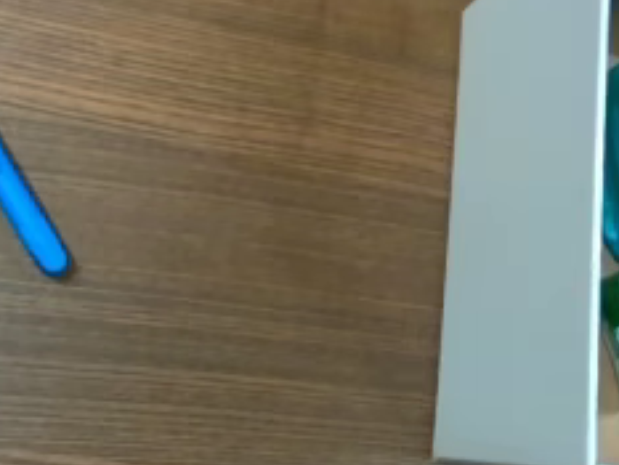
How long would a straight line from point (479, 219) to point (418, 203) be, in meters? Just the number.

0.03

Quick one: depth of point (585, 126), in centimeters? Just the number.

26

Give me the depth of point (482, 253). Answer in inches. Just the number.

12

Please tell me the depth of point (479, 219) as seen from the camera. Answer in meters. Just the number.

0.32

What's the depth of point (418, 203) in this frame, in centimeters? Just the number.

35

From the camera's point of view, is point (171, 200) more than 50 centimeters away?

no

